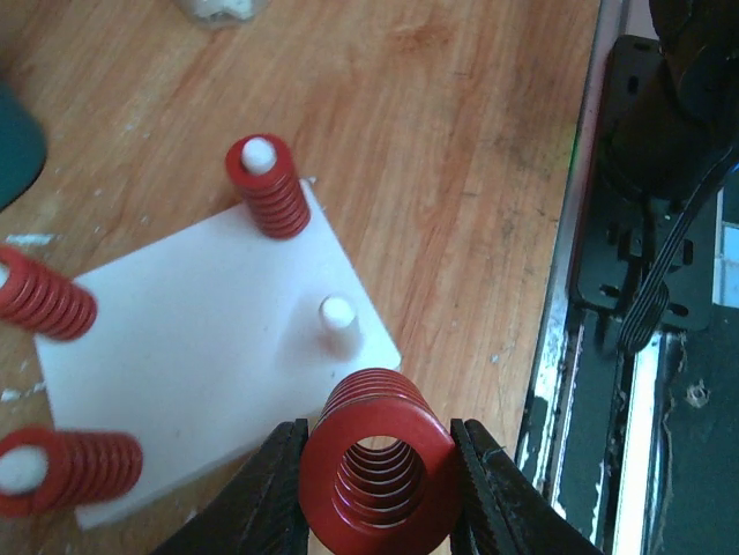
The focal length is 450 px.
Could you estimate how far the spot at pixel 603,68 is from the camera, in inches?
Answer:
~11.7 in
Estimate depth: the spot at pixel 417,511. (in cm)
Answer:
~7.7 cm
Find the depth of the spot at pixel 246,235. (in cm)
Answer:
~24.2 cm
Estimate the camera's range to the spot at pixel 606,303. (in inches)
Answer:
~9.3 in
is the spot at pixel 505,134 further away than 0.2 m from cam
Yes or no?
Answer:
yes
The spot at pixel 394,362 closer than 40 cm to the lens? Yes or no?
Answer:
yes
